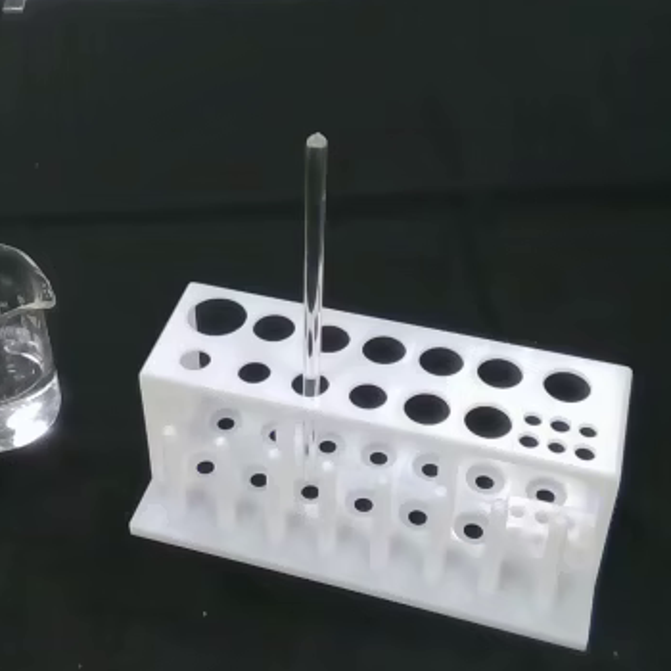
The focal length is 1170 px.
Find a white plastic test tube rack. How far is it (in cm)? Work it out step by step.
Position in the image: (451, 491)
Edges: (146, 416), (612, 510)
Size in the image = sqrt((612 - 146)**2 + (510 - 416)**2) = 475 px
True size ~ 22.6 cm
Distance = focal length * true size / size in the image = 1170 * 22.6 / 475 = 55.7 cm
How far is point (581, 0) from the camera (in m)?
1.02
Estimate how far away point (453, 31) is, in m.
0.99
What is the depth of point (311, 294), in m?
0.50
